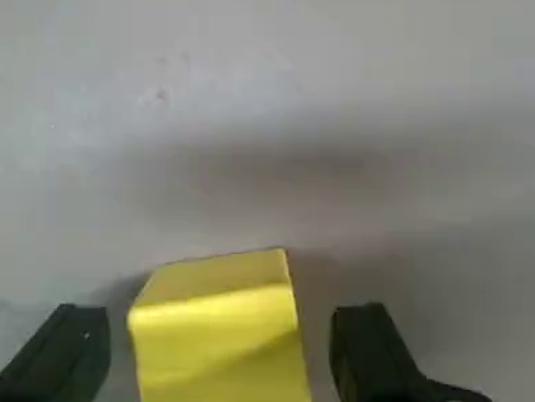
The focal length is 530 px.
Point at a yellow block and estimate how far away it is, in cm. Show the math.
Position in the image: (223, 389)
Endpoints: (137, 370), (300, 343)
Span in the image = sqrt((300 - 137)**2 + (370 - 343)**2) = 165 px
Real span ~ 4.8 cm
Distance from the camera = focal length * real span / span in the image = 530 * 4.8 / 165 = 15.4 cm
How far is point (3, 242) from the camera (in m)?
0.197
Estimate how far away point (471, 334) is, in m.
0.198
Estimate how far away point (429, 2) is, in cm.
19.2
